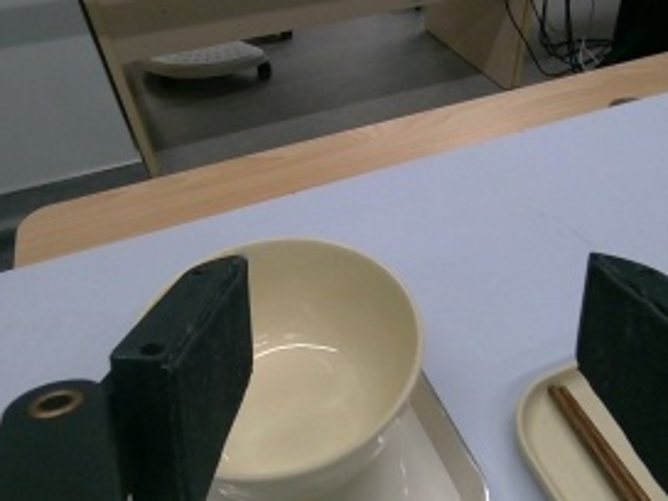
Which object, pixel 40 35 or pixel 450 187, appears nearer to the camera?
pixel 450 187

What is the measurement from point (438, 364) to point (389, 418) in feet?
0.33

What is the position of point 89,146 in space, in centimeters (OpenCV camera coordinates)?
(-60.0, -25.7, 134.8)

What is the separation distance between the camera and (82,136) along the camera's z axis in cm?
132.7

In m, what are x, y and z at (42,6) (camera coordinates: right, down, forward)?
(-0.598, -0.504, 1.135)

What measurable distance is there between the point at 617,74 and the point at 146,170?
3.904ft

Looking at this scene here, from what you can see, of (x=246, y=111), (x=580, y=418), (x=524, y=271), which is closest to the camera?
(x=580, y=418)

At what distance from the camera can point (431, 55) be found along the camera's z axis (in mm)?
1941

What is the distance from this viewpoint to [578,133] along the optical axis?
1.426 feet

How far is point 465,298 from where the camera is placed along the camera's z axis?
313 mm

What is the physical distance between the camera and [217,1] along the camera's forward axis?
1283mm

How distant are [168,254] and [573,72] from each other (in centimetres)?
171.3

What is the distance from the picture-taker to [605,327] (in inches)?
3.56

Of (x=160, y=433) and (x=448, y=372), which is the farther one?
(x=448, y=372)

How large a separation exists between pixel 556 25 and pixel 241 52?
3.407ft

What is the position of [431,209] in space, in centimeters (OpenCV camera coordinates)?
(6.9, -2.8, 37.5)

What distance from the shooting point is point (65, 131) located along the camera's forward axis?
1304mm

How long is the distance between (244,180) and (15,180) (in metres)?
1.13

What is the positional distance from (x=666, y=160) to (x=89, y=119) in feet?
4.13

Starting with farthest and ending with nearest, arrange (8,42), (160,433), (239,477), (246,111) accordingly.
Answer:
1. (246,111)
2. (8,42)
3. (239,477)
4. (160,433)

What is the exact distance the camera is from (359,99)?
1.73 meters

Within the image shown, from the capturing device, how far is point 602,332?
9.1 centimetres
